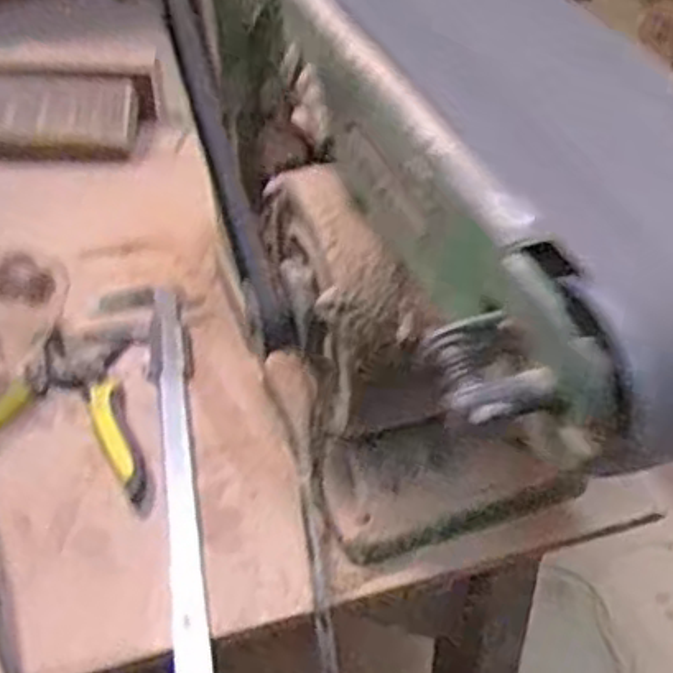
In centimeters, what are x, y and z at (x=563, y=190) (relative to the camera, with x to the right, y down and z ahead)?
(7.6, -4.9, 29.8)

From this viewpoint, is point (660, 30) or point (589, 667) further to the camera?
point (589, 667)

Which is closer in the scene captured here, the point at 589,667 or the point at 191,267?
the point at 191,267

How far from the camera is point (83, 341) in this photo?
63.9 cm

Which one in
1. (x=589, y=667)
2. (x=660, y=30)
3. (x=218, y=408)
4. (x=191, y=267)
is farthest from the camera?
(x=589, y=667)

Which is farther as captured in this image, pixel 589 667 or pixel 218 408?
pixel 589 667

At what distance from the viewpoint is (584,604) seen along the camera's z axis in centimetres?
127.0

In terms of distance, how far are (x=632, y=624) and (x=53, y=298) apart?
965mm

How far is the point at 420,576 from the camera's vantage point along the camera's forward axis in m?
0.50

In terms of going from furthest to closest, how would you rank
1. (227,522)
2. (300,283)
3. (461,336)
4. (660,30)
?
(660,30) → (227,522) → (300,283) → (461,336)

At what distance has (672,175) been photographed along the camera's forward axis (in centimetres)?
30.5

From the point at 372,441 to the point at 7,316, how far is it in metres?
0.26

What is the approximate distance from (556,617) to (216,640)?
0.89 m

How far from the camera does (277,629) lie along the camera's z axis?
0.49 meters

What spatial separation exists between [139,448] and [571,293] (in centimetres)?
35.8

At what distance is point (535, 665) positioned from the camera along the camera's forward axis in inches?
45.94

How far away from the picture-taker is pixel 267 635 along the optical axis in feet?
1.59

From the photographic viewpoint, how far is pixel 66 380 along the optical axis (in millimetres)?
609

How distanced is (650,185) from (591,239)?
46 mm

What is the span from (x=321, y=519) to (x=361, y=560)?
33mm

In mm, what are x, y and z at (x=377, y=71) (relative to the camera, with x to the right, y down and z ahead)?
(17, -103, 357)

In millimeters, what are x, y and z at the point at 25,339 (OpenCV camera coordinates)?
(-199, 2, 620)

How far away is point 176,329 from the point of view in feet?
2.13
